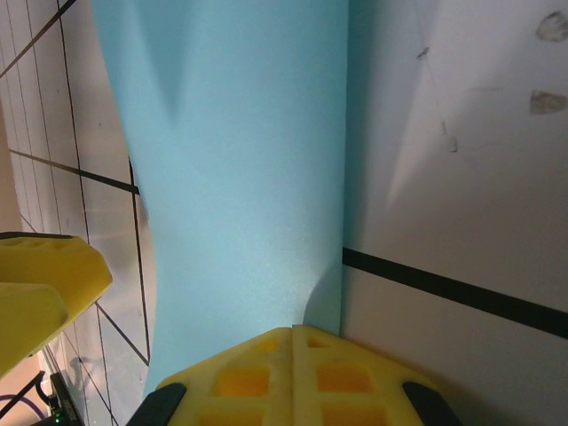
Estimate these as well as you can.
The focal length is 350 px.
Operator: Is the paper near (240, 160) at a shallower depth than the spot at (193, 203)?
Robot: yes
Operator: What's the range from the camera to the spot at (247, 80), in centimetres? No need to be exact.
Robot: 9 centimetres
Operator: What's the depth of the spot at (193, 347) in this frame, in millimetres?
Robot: 143 millimetres
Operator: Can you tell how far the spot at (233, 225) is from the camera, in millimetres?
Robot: 106 millimetres
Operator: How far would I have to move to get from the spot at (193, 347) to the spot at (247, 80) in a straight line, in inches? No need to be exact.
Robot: 4 inches
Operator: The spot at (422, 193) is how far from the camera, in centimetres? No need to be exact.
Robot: 6 centimetres
